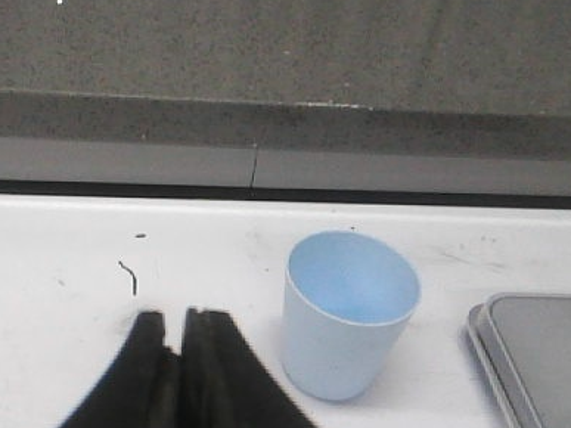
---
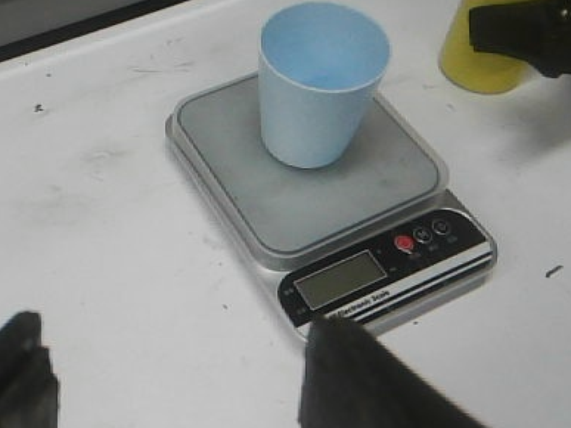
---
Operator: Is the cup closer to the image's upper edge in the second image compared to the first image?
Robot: Yes
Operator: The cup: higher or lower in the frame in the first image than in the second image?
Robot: Lower
